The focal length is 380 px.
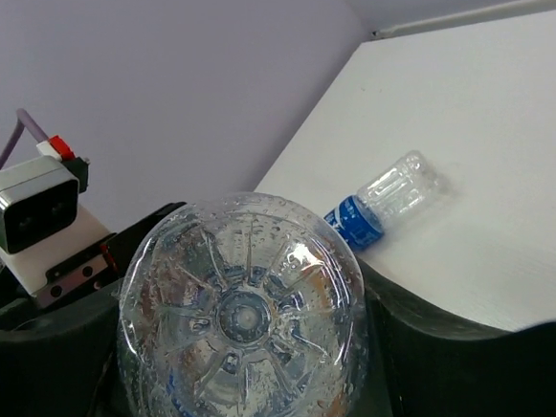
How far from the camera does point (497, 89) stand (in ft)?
1.584

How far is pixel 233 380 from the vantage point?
0.269 ft

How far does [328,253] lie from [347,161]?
1.838 ft

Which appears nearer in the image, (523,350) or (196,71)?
(523,350)

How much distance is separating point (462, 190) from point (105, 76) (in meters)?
0.624

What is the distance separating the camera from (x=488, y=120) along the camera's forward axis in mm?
466

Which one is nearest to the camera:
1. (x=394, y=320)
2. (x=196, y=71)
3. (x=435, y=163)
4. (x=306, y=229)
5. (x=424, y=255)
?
(x=394, y=320)

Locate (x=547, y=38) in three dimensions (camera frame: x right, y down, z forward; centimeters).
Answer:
(33.4, -21.0, 46.6)

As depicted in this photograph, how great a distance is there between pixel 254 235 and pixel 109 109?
70.6cm

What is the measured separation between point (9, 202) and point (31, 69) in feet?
1.919

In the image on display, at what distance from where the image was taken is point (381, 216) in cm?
46.2

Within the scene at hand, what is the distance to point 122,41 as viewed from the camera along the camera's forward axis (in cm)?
67.8

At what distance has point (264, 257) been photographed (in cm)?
9.4

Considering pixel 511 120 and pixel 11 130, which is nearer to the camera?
pixel 511 120

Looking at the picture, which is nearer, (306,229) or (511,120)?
(306,229)

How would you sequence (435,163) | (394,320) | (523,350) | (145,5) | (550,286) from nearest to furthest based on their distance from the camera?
(523,350), (394,320), (550,286), (435,163), (145,5)

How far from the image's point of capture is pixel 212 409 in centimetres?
7.9

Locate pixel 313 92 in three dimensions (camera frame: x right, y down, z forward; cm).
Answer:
(8.1, -26.6, 86.2)

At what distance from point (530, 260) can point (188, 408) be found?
1.193 feet

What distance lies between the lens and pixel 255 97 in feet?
2.656

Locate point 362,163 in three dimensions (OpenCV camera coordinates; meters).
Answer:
(0.134, -0.073, 0.606)

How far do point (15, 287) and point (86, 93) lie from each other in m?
0.540

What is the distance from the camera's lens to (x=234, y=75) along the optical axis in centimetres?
77.8
